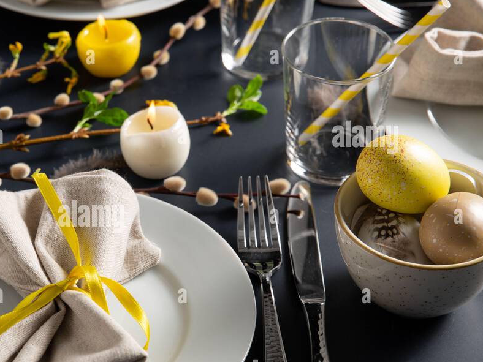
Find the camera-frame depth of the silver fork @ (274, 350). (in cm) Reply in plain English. Measured from the camera, the silver fork @ (274, 350) is 79.3 centimetres away.
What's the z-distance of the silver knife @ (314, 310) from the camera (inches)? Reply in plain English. Seen from the camera, the silver knife @ (314, 310) lies at a depth of 32.3 inches.
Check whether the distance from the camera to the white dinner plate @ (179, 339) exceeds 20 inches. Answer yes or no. Yes.
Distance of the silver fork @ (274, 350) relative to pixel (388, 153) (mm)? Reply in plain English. Straight-line distance, pixel (388, 153) to the silver fork @ (274, 350): 154 millimetres.
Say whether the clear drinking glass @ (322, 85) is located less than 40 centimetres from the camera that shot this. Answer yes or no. No.
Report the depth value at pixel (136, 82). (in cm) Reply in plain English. The distance from the camera to pixel (136, 82) is 104.7 centimetres.
